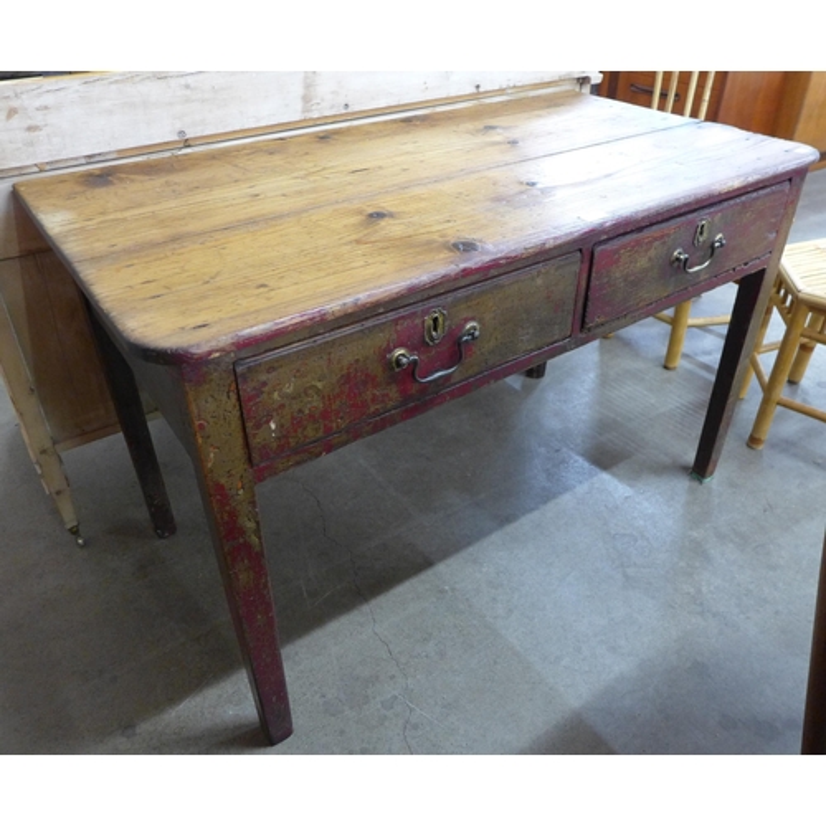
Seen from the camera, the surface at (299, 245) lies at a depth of 178 centimetres.
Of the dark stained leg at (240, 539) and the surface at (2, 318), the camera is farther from the surface at (2, 318).
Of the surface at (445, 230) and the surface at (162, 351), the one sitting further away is the surface at (445, 230).
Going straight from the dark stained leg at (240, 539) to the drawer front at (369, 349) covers 36 centimetres.
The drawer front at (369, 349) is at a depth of 170 centimetres.
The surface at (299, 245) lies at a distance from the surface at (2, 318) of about 74 centimetres.
